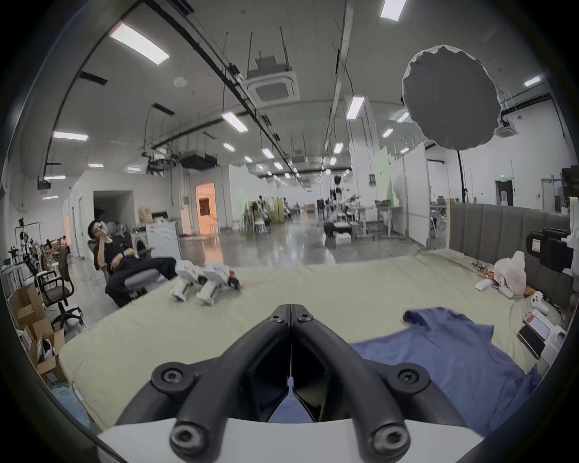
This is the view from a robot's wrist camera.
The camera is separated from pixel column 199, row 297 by 0.63 metres.
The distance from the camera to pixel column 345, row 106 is 5.13 metres.
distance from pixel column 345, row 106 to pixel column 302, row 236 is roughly 5.25 metres
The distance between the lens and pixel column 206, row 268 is 0.72 metres.
